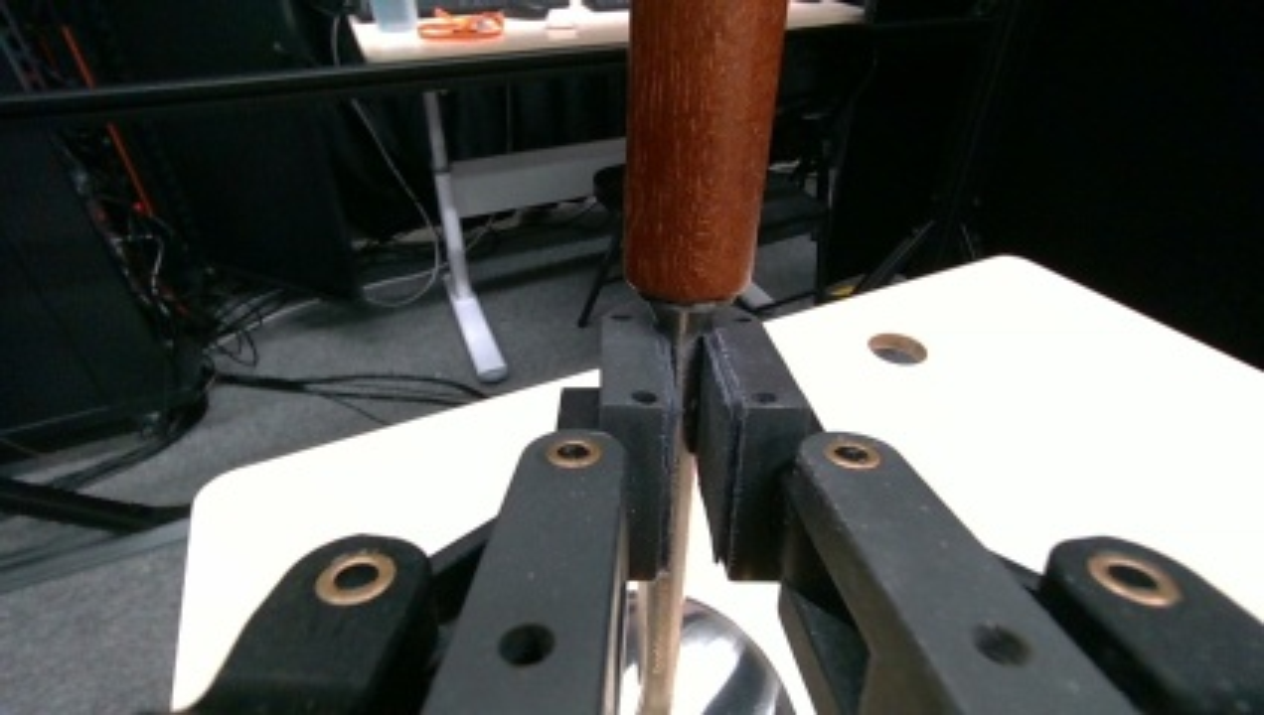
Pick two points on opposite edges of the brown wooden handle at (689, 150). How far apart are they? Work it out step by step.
Physical size ≈ 1.9 cm
Edges: (630, 148), (767, 153)
Apparent size = √((767 - 630)² + (153 - 148)²) = 137 px
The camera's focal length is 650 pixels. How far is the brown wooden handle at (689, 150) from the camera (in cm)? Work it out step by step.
Distance = focal length · physical size / apparent size = 650 · 1.9 / 137 = 9.0 cm
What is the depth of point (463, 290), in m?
1.747
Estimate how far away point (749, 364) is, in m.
0.091
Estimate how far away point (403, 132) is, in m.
1.887
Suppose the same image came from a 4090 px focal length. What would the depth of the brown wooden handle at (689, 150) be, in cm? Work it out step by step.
Distance = focal length · physical size / apparent size = 4090 · 1.9 / 137 = 56.7 cm
